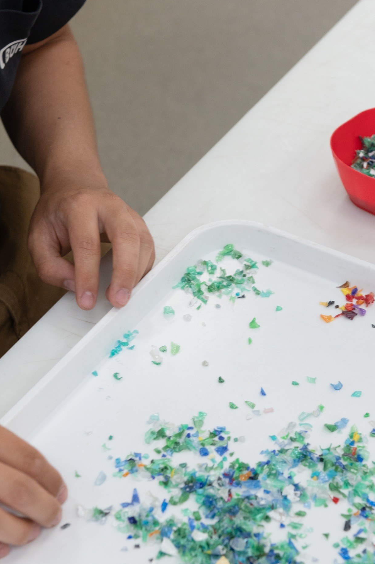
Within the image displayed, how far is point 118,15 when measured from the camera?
9.11ft

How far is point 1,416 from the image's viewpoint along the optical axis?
723 mm

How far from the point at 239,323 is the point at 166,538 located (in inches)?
10.1

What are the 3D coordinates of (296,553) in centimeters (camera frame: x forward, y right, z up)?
(62, 9, -22)

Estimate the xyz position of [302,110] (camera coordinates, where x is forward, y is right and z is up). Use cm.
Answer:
(108, 16, 24)

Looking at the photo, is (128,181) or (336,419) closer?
(336,419)

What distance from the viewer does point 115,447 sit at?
2.32 ft

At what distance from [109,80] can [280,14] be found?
27.1 inches

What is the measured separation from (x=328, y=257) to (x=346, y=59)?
1.48 feet

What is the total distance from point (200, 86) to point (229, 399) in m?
1.89

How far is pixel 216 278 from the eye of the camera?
87 centimetres

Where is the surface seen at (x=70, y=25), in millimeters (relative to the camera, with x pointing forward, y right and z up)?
(2770, -410, 902)

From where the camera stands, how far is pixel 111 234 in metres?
0.84

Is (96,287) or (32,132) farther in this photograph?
(32,132)

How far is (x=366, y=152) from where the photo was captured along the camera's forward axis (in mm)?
946

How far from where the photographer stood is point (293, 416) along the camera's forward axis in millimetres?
726

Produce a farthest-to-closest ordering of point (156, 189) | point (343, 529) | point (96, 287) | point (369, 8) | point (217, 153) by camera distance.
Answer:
point (156, 189) → point (369, 8) → point (217, 153) → point (96, 287) → point (343, 529)

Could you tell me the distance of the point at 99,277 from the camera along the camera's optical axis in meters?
0.85

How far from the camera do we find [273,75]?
252cm

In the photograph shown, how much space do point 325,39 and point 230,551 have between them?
853 millimetres

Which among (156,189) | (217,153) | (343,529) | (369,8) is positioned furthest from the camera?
(156,189)

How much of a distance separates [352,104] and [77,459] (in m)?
0.65
